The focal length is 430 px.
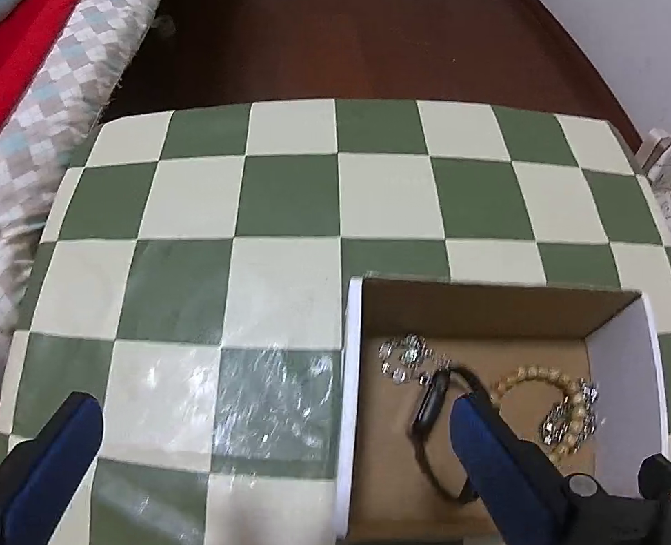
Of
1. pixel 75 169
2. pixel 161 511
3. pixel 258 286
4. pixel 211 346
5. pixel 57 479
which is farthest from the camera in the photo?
pixel 75 169

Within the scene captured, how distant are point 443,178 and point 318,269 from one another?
13.1cm

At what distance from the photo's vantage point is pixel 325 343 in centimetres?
26.4

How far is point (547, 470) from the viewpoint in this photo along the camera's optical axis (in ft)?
0.249

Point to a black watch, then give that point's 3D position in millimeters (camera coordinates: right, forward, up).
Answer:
(432, 395), at (53, 215, -65)

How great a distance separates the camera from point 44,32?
15.88 inches

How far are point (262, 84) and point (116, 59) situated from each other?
2.083 ft

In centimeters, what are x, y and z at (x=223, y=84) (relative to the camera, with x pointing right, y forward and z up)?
(-29.5, 105.8, 52.3)

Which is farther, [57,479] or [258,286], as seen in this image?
[258,286]

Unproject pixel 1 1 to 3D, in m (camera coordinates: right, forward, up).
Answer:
(-0.493, 0.395, 0.429)

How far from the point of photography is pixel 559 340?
0.266 m

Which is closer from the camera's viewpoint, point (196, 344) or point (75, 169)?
point (196, 344)

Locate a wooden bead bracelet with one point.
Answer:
(538,390)

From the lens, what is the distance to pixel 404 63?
1114 millimetres

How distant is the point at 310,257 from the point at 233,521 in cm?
18.0

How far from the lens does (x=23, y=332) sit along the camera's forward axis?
0.255 meters

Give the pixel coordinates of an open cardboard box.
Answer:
[623, 347]

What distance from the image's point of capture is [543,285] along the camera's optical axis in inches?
8.08

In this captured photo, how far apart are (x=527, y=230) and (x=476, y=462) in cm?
25.5

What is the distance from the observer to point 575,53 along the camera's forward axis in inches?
44.36
